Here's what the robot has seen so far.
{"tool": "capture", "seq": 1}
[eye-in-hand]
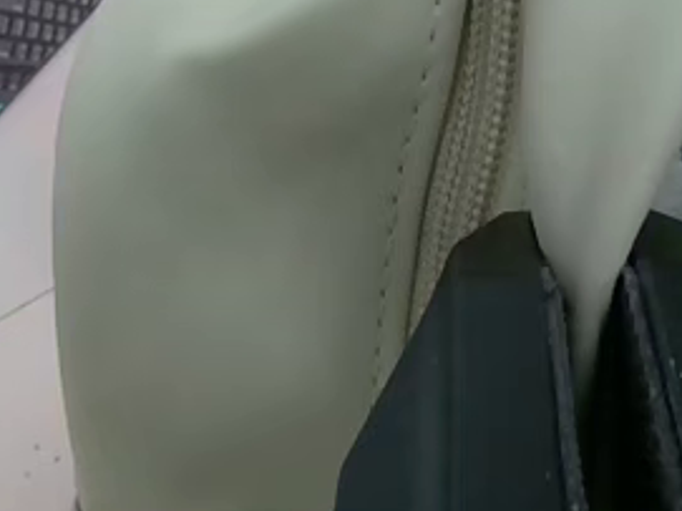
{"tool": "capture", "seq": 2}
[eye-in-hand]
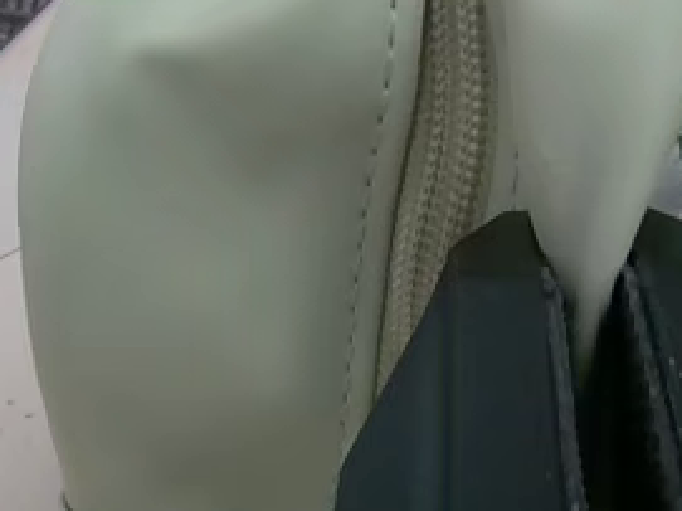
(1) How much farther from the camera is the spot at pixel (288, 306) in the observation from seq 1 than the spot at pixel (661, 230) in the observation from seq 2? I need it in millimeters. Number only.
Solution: 31
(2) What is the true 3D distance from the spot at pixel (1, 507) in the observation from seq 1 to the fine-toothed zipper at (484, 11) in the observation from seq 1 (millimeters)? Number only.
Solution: 198
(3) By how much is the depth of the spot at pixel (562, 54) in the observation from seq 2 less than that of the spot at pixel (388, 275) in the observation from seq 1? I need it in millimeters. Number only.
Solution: 24
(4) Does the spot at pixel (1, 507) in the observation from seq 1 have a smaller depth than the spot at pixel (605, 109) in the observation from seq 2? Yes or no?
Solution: no
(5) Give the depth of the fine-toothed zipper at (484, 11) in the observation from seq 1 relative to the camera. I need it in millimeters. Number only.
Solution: 97
